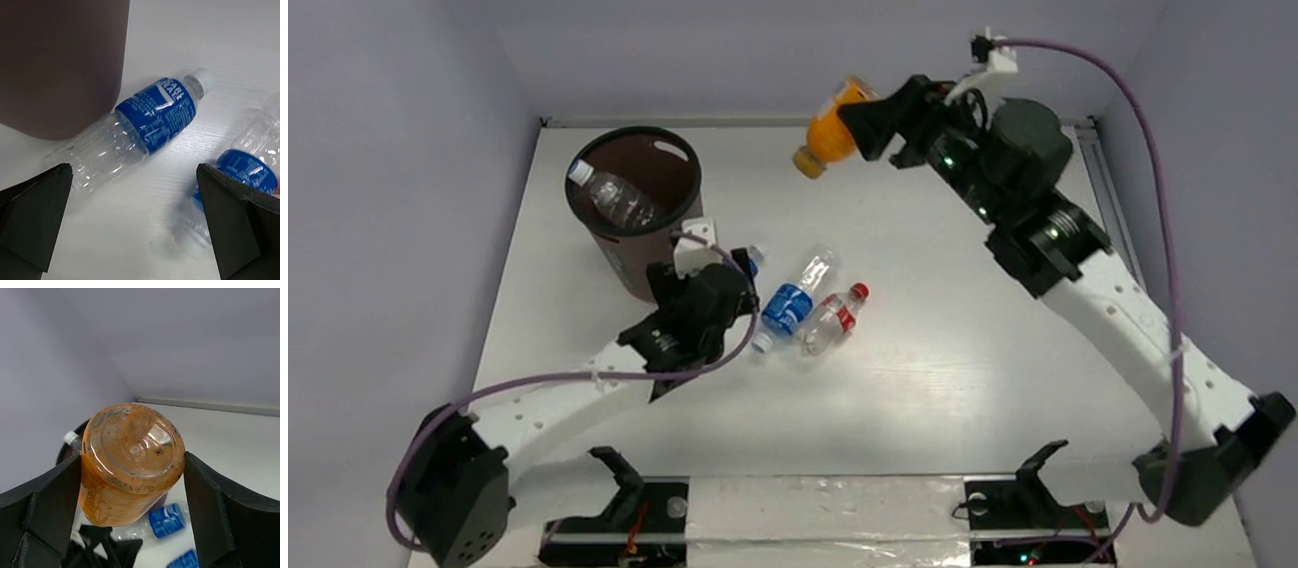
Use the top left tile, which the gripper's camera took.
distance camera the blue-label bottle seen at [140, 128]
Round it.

It's 22 cm away.

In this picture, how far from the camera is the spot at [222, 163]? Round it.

Roughly 23 cm.

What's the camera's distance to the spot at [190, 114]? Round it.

Its depth is about 24 cm.

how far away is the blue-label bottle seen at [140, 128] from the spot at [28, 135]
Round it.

Best guess: 14 cm.

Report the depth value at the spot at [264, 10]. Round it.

Around 34 cm.

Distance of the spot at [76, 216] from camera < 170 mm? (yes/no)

no

